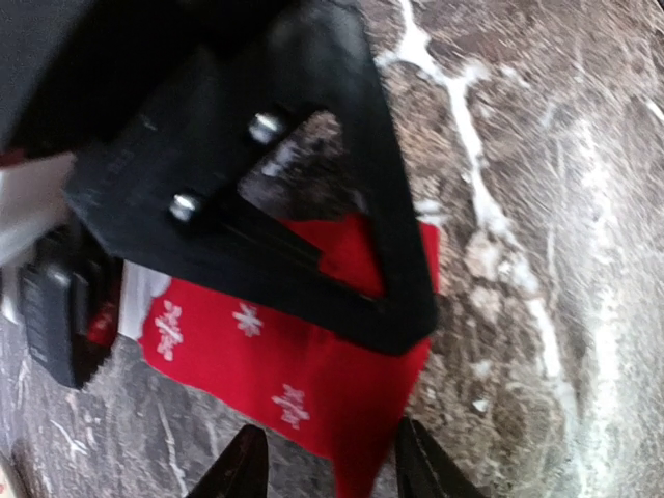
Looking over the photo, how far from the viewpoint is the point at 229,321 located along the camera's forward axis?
128mm

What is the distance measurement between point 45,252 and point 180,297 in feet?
0.226

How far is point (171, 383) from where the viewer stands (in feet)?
0.498

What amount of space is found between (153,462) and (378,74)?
20.1cm

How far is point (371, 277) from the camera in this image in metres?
0.081

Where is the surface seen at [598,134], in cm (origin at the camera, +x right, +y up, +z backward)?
(8.9, 3.8, -8.7)

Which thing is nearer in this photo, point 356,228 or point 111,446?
point 356,228

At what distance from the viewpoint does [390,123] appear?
58 mm

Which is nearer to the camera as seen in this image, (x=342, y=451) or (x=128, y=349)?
(x=342, y=451)

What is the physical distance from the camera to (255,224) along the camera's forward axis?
0.292 ft

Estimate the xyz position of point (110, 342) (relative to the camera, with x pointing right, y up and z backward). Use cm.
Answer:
(-7.7, -3.3, -11.1)

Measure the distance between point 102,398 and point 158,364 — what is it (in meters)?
0.078

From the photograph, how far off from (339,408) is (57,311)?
8.8cm

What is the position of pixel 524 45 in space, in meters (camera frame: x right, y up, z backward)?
(0.073, 0.075, -0.101)

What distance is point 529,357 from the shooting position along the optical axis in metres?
0.090

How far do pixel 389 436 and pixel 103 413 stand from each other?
0.600ft

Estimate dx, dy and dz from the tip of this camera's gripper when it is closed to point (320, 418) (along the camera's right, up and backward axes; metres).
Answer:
(-0.003, -0.001, -0.017)

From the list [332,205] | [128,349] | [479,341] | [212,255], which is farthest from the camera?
[128,349]

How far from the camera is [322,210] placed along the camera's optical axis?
12.8 centimetres

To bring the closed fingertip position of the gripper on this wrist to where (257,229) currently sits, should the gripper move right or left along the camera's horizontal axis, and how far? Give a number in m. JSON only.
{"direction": "left", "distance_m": 0.018}

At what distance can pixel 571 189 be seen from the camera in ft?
0.296

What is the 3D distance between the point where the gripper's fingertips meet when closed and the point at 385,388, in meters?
0.022

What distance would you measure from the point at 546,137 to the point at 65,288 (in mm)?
147

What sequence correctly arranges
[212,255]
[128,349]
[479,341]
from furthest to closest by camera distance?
[128,349] → [479,341] → [212,255]

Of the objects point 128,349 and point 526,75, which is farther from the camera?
point 128,349

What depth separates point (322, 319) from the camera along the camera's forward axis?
8.1 cm

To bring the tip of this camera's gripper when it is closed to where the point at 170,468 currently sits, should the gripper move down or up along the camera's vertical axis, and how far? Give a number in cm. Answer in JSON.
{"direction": "down", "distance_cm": 5.7}
